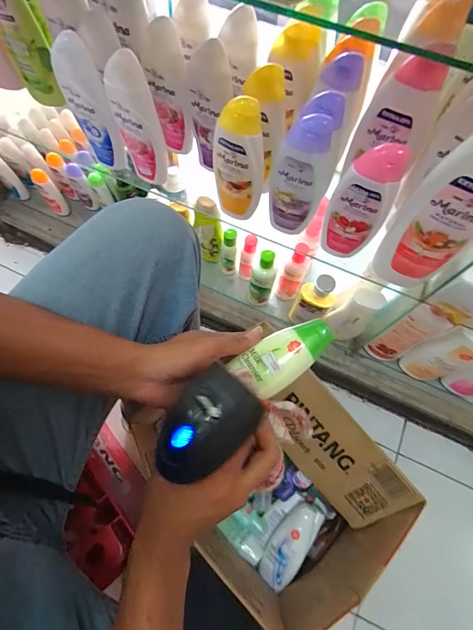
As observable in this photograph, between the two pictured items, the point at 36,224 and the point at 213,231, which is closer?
the point at 213,231

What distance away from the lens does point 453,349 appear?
1.739 feet

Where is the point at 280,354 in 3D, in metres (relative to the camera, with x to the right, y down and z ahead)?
(0.043, 0.038, 0.317)

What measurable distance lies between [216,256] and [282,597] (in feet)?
1.97

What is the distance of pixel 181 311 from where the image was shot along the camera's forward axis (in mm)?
383

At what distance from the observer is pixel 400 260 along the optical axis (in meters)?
0.41

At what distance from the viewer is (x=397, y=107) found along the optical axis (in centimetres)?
36.2

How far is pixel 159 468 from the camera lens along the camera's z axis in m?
0.26

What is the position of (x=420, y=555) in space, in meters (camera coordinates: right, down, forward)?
(0.398, 0.520, 0.708)

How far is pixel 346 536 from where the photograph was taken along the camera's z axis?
51.2 cm

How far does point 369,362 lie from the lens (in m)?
0.69

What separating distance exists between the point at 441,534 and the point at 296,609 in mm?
470

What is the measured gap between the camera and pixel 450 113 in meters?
0.34

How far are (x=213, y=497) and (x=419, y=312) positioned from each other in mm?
427

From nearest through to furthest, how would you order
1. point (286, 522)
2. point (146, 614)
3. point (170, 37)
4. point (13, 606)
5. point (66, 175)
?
point (146, 614) → point (13, 606) → point (170, 37) → point (286, 522) → point (66, 175)

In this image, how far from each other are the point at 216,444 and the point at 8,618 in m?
0.23

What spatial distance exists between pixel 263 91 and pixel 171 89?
0.463 feet

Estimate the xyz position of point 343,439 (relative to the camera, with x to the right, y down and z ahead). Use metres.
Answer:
(0.151, 0.176, 0.461)

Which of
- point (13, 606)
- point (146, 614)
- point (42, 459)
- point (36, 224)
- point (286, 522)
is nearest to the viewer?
point (146, 614)

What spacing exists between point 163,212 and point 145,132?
137 millimetres

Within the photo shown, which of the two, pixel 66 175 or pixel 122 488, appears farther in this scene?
pixel 66 175

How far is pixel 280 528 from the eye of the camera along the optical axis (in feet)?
1.63

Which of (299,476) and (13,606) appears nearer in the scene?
(13,606)
